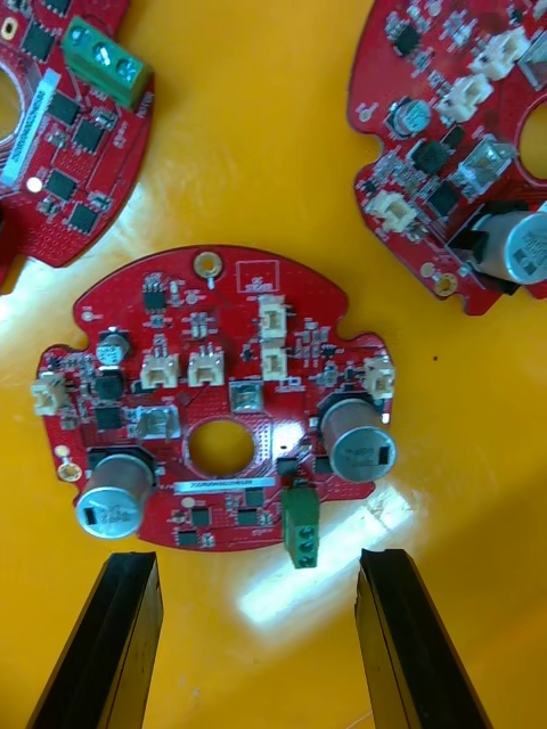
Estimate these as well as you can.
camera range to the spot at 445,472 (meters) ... 0.136
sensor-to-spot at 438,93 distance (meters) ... 0.099
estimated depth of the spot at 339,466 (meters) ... 0.106
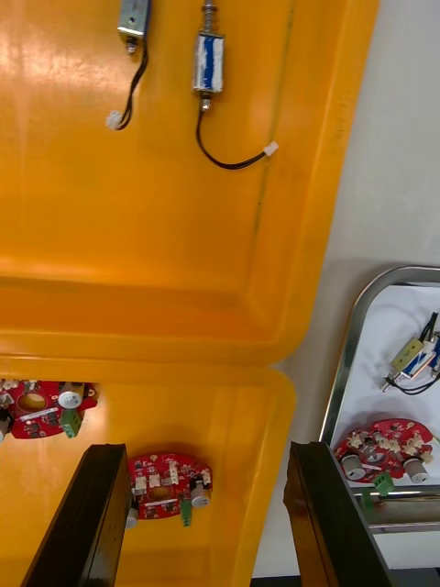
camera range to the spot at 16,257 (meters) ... 0.235
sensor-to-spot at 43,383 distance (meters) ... 0.255
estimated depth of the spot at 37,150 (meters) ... 0.216
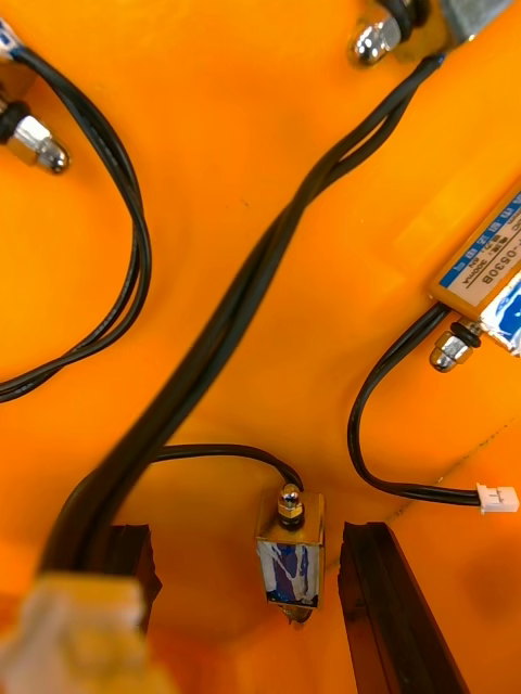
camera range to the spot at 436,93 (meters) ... 0.063
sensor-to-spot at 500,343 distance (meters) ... 0.071
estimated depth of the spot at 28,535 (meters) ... 0.100
